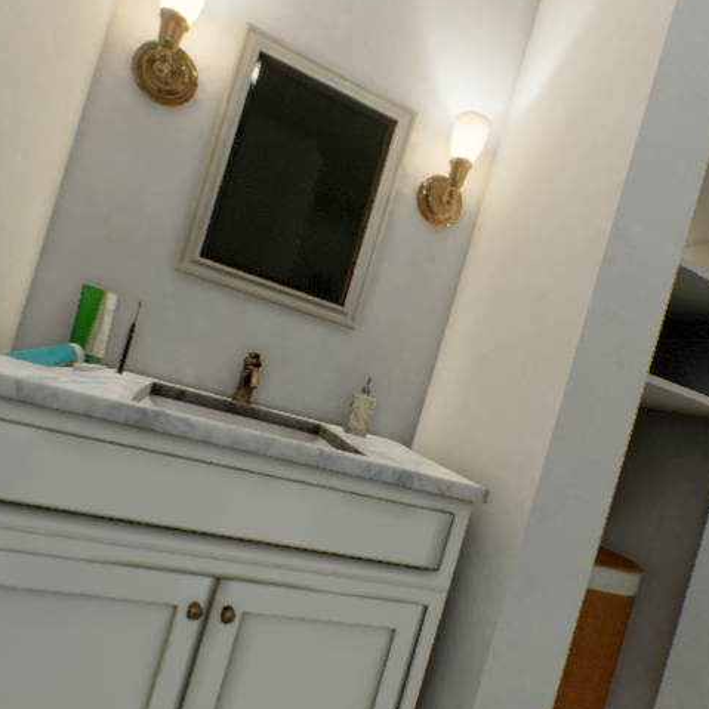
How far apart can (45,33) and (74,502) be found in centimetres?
82

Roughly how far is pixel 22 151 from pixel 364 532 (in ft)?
3.14

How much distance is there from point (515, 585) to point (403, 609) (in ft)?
0.75

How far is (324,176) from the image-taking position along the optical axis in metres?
1.34

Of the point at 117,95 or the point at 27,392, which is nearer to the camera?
the point at 27,392

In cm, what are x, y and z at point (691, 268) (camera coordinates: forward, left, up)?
(121, -86, 22)

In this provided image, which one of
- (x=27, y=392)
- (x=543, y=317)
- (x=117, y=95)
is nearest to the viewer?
(x=27, y=392)

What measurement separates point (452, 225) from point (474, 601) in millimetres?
1043

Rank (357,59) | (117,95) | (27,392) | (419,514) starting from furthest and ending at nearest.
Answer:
1. (357,59)
2. (117,95)
3. (419,514)
4. (27,392)

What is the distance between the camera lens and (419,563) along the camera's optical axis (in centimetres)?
91

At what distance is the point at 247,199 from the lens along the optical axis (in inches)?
50.4

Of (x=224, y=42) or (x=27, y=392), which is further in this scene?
(x=224, y=42)

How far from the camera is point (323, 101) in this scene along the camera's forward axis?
1337mm

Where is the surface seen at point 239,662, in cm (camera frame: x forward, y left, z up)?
(81, 21, -55)

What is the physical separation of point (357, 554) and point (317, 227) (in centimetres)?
87

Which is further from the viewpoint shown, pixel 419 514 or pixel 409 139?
pixel 409 139

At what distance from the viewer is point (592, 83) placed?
3.78ft

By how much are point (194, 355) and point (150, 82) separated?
0.66 meters

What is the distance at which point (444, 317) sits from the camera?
1467mm

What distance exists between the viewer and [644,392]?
4.44 ft

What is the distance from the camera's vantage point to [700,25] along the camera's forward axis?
39.4 inches

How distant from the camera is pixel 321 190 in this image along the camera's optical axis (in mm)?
1341

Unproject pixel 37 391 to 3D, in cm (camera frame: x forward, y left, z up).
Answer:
(70, 46, -6)
